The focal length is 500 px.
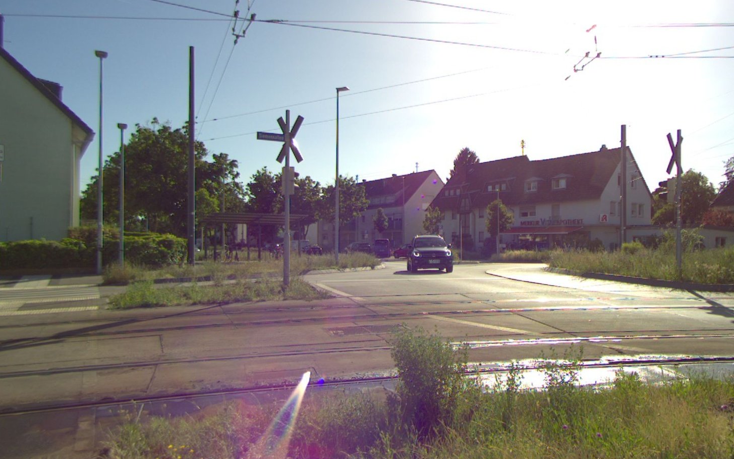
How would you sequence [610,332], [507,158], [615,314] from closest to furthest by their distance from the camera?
1. [610,332]
2. [615,314]
3. [507,158]

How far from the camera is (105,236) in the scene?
862 inches

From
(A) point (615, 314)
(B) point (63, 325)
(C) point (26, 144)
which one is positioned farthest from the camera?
(C) point (26, 144)

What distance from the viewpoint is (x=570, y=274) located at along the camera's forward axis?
53.5 ft

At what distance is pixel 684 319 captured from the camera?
854 cm

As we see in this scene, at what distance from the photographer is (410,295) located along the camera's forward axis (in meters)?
12.1

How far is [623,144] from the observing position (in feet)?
160

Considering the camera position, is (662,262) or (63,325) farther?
(662,262)

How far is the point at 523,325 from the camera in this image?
8.05 metres

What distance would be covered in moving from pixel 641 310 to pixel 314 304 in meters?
6.63

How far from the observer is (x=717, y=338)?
686 cm

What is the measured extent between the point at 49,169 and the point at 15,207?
7.25ft

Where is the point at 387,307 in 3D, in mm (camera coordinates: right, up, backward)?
(427, -1528, -10175)

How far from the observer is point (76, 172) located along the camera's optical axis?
29.4 metres

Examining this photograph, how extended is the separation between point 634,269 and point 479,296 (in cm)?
694

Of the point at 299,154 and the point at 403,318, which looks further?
the point at 299,154

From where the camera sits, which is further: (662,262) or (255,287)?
(662,262)

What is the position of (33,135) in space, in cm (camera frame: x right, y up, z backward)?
(-1586, 432, -2482)

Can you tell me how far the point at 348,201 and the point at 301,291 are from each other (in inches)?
2241

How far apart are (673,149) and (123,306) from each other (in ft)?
51.4

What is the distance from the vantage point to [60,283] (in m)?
17.2

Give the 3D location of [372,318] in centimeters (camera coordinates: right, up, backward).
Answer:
(11, -152, -880)

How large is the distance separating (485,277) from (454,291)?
357 centimetres
